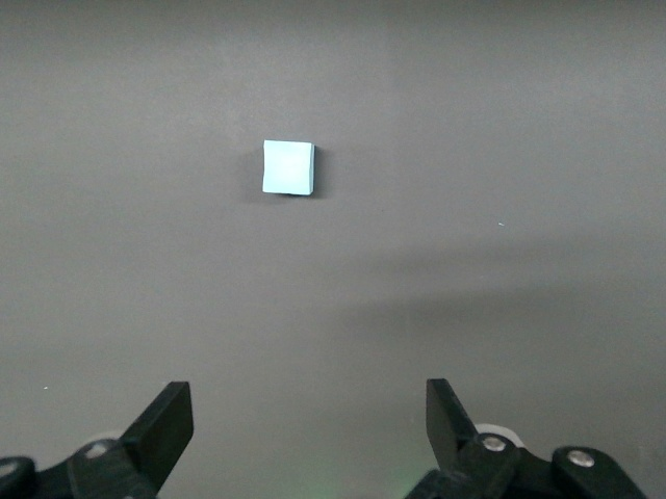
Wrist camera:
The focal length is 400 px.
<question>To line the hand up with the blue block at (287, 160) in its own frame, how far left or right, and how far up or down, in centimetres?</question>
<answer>left 4.9 centimetres / up 14.6 centimetres</answer>
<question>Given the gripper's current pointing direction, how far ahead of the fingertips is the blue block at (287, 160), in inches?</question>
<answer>13.3 inches</answer>
